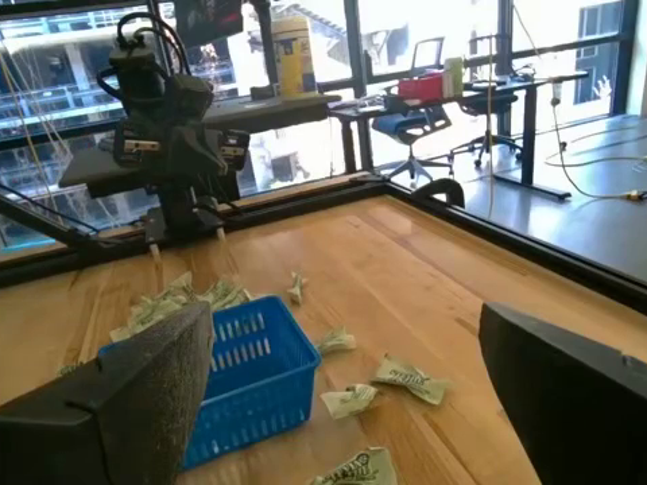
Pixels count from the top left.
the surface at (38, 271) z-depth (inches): 26.5
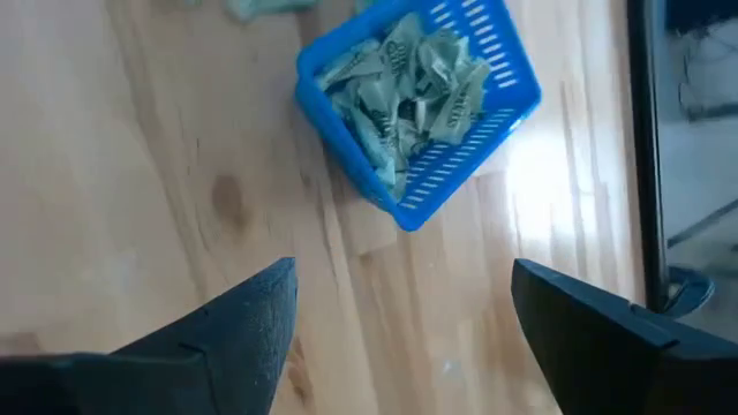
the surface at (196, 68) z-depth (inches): 8.2
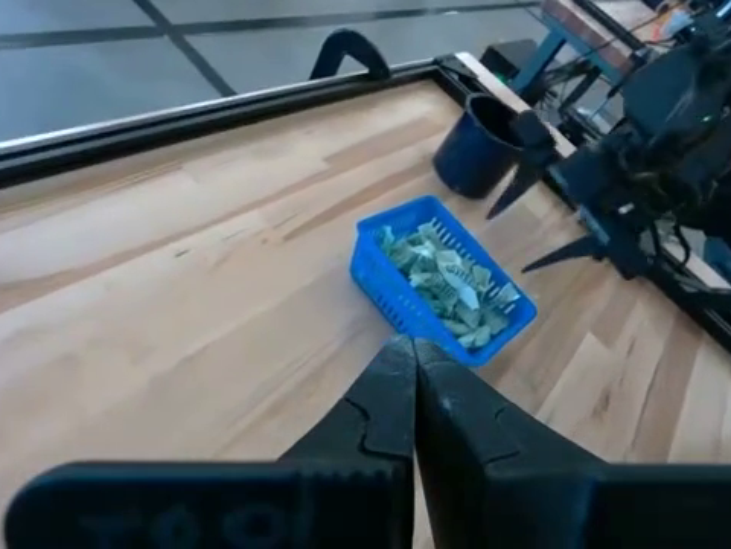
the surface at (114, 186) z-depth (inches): 15.6
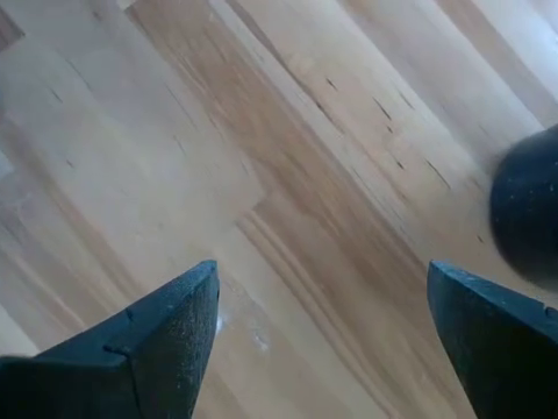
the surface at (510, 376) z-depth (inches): 2.8
